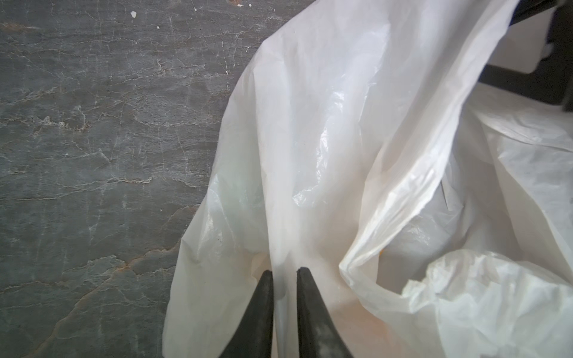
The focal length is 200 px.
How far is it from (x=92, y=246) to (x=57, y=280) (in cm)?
2.7

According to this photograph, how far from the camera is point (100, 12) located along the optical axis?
0.235 meters

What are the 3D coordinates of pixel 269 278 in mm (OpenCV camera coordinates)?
(-7, 41, 81)

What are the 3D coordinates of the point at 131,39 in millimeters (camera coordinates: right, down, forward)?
(-176, -141, 229)

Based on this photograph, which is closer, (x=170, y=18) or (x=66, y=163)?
(x=66, y=163)

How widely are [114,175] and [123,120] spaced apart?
0.173 ft

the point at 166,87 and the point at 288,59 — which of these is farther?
the point at 166,87

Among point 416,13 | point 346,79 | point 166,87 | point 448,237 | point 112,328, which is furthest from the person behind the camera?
point 166,87

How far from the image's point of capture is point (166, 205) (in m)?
0.177

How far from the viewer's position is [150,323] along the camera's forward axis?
0.148 m

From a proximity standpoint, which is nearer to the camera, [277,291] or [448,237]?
[277,291]

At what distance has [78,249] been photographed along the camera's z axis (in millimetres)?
156

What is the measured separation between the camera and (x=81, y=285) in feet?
0.490

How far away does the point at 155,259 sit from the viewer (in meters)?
0.162

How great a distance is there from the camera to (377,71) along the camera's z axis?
0.098 m

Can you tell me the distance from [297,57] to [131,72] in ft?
0.696

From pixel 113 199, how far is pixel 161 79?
12.5 cm

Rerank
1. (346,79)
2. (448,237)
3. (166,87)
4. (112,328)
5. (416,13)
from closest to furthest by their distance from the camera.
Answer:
1. (416,13)
2. (346,79)
3. (112,328)
4. (448,237)
5. (166,87)

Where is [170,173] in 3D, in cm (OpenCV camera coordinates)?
(-10.7, 0.2, 18.6)

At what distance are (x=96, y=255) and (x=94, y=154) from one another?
8.3cm

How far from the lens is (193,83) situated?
0.222 metres

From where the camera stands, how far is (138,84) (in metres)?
0.211

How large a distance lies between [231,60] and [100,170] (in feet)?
0.562
